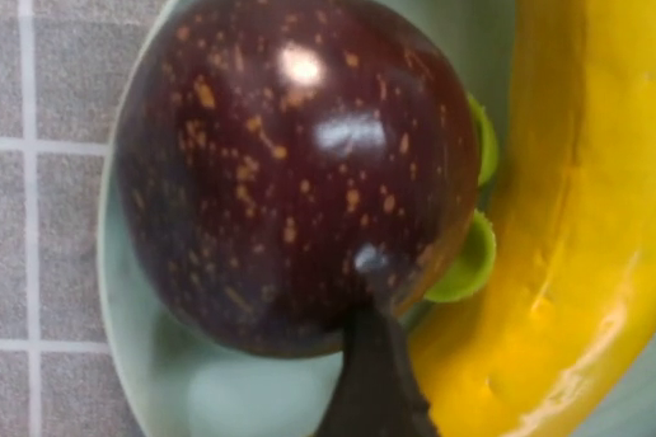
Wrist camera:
Operator: closer to camera: the banana at pixel column 581, row 189 or the red-purple fruit at pixel column 291, row 163?
Robot: The red-purple fruit.
Operator: Quick check: width of the red-purple fruit at pixel column 291, row 163?
Robot: 6.2cm.
